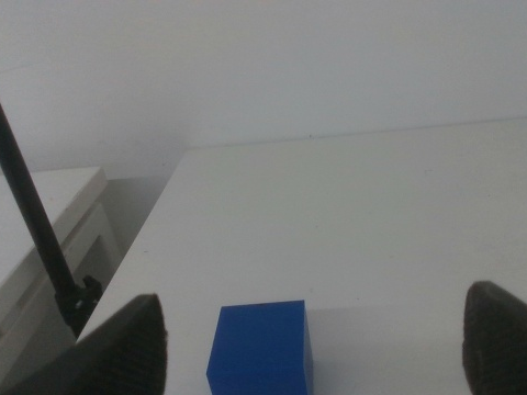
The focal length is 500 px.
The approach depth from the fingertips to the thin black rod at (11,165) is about 31.3 cm.
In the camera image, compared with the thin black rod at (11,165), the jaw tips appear lower.
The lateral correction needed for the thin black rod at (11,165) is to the left.
